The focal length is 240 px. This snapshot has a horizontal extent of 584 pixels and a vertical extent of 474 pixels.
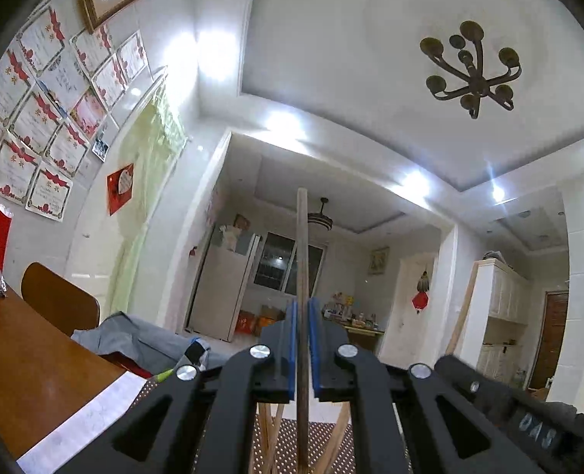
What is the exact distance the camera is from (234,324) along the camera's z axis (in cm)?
328.1

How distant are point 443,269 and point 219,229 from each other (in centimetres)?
331.8

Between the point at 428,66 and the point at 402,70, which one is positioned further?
the point at 402,70

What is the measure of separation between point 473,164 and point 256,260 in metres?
3.942

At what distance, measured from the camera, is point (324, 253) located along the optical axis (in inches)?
187.75

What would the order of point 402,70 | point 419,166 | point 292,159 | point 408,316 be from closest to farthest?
1. point 402,70
2. point 419,166
3. point 292,159
4. point 408,316

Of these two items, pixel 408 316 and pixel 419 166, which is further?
pixel 408 316

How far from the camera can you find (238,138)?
2395mm

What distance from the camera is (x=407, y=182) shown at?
245.2 centimetres

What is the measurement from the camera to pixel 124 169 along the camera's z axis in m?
1.391

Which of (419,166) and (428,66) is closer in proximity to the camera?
(428,66)

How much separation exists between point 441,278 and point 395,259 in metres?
1.215

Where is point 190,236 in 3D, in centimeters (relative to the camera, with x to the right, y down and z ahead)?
(-100.2, -1.1, 217.0)

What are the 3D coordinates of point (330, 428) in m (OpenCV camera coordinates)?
(0.084, 0.439, 0.403)

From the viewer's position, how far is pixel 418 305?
3033 mm

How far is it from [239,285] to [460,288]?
3.173 meters

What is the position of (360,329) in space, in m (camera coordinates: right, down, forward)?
(1.022, 1.396, 3.240)

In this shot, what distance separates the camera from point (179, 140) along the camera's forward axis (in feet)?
6.394

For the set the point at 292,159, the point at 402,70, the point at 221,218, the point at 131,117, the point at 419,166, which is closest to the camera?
the point at 131,117

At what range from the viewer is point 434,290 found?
267.6 centimetres

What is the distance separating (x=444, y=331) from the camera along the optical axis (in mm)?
2309

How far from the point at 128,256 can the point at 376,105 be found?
2.551 m

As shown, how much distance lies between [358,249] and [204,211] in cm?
341.9
